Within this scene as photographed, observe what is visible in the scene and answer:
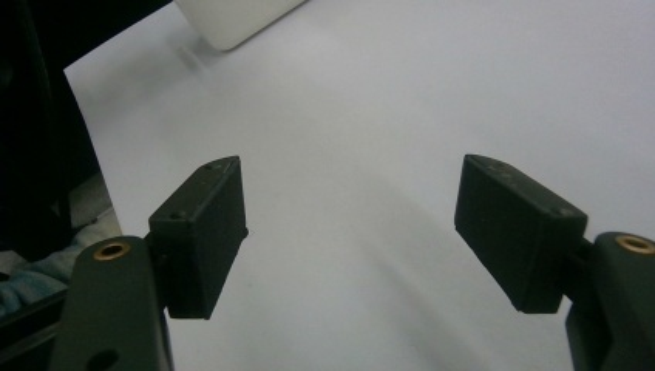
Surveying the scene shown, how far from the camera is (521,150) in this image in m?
0.19

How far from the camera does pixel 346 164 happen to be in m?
0.22

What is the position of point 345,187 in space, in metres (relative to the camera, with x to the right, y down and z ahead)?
(0.011, 0.002, 0.211)

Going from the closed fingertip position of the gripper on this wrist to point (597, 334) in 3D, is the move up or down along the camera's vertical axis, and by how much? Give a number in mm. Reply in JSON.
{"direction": "down", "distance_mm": 22}

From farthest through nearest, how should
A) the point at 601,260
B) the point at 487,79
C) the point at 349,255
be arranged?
the point at 487,79 > the point at 349,255 > the point at 601,260

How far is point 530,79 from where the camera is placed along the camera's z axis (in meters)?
0.22

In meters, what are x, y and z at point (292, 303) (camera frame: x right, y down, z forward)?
(-0.018, 0.063, 0.177)

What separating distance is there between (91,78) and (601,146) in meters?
0.52

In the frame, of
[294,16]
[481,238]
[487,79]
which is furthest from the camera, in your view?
[294,16]

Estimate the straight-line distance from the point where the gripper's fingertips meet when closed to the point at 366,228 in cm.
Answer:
8.1

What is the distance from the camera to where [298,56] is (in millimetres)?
313

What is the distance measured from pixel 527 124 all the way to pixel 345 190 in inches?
4.54

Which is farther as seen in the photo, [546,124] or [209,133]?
[209,133]

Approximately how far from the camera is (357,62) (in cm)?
28.2

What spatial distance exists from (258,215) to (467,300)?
0.429 feet

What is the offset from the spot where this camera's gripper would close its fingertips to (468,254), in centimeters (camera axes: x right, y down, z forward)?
(6.1, 2.7, 5.2)

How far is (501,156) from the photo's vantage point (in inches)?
7.52

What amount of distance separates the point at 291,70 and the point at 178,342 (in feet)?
0.76

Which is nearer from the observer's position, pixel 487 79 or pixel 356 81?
pixel 487 79

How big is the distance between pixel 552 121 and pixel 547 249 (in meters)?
0.16

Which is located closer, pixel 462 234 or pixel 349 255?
pixel 462 234

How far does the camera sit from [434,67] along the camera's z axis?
25.1cm

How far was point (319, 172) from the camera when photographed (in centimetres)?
22.4

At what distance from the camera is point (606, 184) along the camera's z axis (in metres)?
0.17

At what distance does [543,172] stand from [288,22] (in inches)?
11.42

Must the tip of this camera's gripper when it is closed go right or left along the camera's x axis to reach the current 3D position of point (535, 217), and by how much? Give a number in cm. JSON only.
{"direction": "right", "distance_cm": 3.7}

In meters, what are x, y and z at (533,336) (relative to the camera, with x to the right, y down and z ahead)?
(0.085, 0.062, 0.137)
